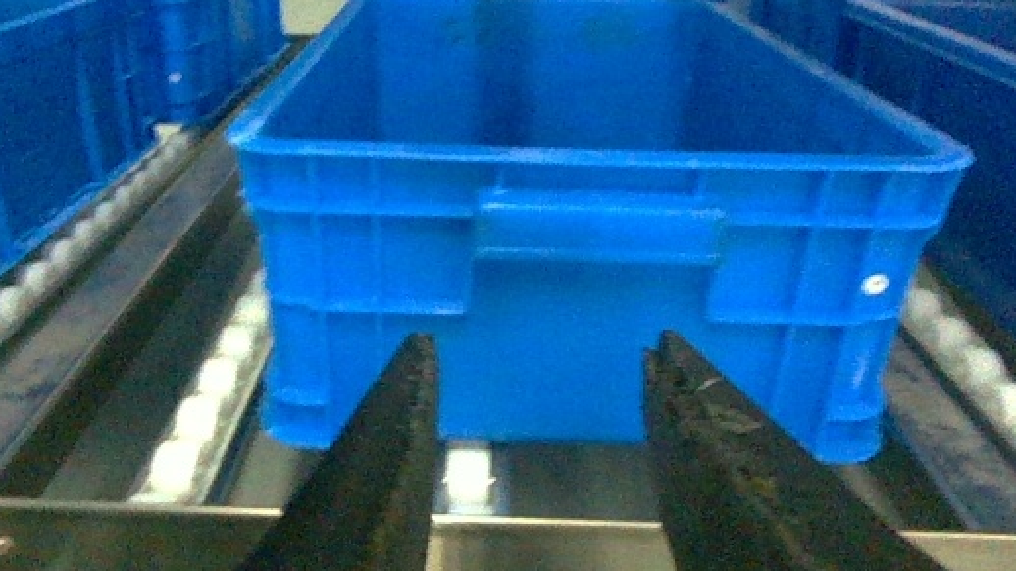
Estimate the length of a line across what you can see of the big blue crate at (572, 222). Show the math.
True size ~ 29.8 cm
Opposite edges: (253, 214), (932, 232)
Size in pixels = sqrt((932 - 253)**2 + (232 - 214)**2) = 679 px
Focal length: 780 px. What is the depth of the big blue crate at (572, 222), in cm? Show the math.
Depth = focal length * true size / size in pixels = 780 * 29.8 / 679 = 34.2 cm
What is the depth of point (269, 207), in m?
0.333
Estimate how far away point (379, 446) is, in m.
0.077
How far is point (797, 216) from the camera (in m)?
0.331
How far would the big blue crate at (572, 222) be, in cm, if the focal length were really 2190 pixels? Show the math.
Depth = focal length * true size / size in pixels = 2190 * 29.8 / 679 = 96.1 cm
